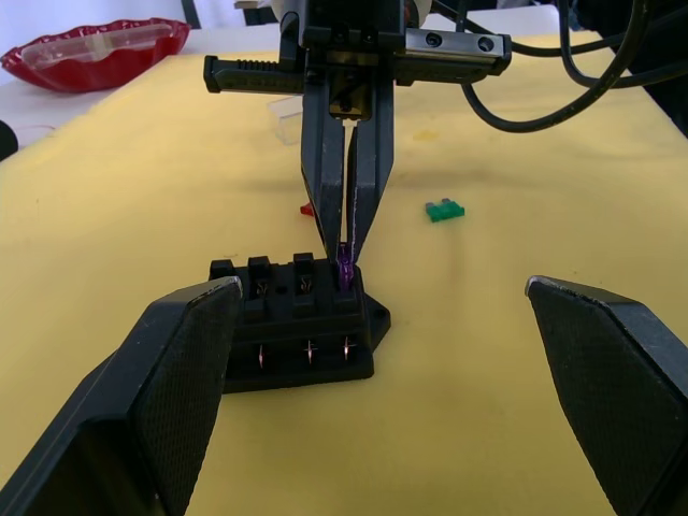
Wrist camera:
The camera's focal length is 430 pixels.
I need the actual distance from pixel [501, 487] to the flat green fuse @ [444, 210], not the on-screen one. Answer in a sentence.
Pixel [501, 487] and the flat green fuse @ [444, 210] are 0.139 metres apart.
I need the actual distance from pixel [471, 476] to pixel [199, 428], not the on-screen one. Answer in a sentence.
Pixel [471, 476] and pixel [199, 428] are 0.087 metres apart.
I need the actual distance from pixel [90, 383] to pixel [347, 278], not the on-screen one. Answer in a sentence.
Pixel [90, 383] and pixel [347, 278] are 0.109 metres apart.
